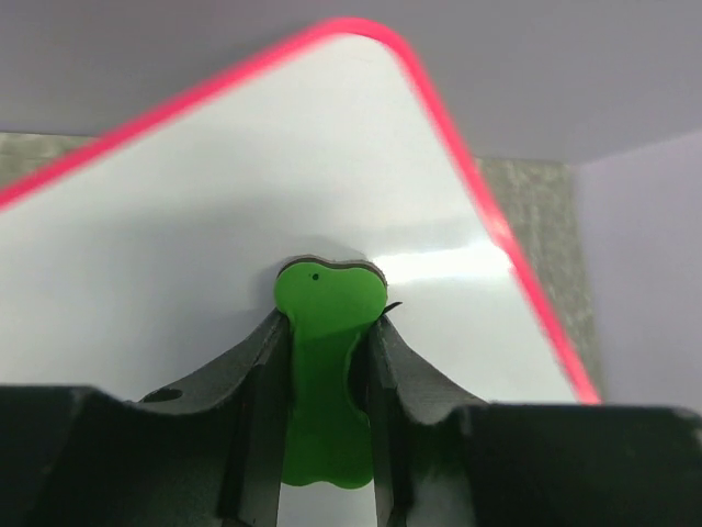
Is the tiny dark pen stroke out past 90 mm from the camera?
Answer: Yes.
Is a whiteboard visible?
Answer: Yes.
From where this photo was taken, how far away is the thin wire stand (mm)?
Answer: No thin wire stand visible.
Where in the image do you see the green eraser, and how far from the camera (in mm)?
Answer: [327, 329], 131 mm
